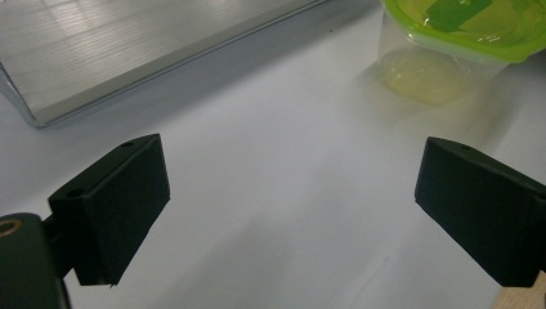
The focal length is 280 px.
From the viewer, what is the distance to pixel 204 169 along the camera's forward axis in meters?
0.165

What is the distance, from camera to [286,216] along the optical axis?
0.150 metres

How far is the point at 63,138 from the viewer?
17.2cm

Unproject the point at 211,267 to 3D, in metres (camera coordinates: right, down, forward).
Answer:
(-0.029, 0.054, 0.133)

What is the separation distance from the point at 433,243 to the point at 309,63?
0.159 meters

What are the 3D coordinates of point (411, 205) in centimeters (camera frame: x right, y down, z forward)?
(7.9, 2.9, 15.9)

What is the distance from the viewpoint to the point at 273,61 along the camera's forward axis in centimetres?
23.0

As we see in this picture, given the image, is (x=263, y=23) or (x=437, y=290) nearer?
(x=437, y=290)

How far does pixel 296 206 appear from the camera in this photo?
0.154 m

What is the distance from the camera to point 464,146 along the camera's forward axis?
8.7 centimetres

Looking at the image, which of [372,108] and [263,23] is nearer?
[372,108]

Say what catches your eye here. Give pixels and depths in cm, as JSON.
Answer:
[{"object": "lime-green lid", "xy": [464, 25], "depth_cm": 17.0}]

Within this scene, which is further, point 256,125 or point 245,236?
point 256,125

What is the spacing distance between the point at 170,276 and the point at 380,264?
0.101 metres

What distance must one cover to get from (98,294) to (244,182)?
8.6 cm

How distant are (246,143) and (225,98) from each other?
0.144ft

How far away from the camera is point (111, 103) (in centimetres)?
19.1

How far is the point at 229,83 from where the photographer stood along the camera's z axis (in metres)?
0.211
